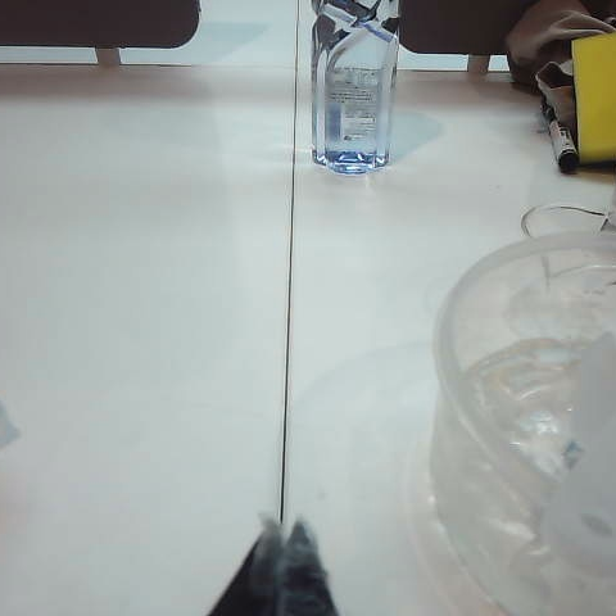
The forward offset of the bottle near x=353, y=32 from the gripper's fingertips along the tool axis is 364 millimetres.
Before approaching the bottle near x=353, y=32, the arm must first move 9 millimetres to the right and 33 millimetres up.
